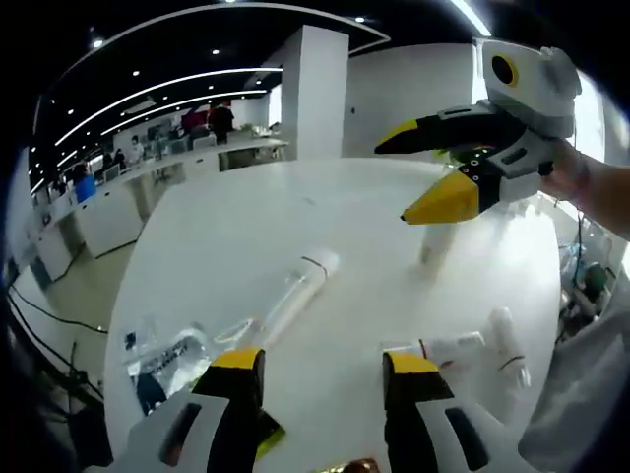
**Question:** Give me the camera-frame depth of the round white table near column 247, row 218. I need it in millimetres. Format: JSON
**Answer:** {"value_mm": 422}

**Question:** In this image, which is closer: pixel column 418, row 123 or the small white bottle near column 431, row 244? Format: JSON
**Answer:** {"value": "pixel column 418, row 123"}

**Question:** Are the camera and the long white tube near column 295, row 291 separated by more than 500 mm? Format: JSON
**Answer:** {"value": false}

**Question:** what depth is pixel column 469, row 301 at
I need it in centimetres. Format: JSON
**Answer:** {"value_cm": 24.3}

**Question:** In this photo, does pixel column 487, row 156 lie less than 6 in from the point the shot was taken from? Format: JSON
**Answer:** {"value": true}

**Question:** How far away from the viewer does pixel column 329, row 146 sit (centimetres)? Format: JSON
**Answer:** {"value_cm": 247.5}

